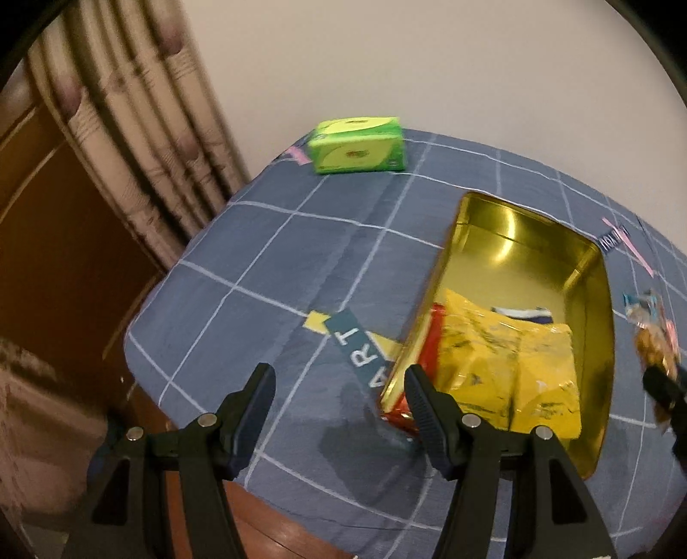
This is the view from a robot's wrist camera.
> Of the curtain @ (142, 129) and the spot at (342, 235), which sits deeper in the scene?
When the curtain @ (142, 129) and the spot at (342, 235) are compared by camera distance, the farther is the curtain @ (142, 129).
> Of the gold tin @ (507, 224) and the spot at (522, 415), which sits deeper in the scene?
When the gold tin @ (507, 224) and the spot at (522, 415) are compared by camera distance, the farther is the gold tin @ (507, 224).
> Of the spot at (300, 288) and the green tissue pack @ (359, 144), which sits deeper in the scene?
When the spot at (300, 288) and the green tissue pack @ (359, 144) are compared by camera distance, the farther is the green tissue pack @ (359, 144).
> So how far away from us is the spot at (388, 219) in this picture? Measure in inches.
In this image, the depth of the spot at (388, 219) is roughly 11.5 in.
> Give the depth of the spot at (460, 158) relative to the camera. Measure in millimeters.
The distance from the camera to the spot at (460, 158) is 356 mm.
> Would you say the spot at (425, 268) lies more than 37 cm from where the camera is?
No
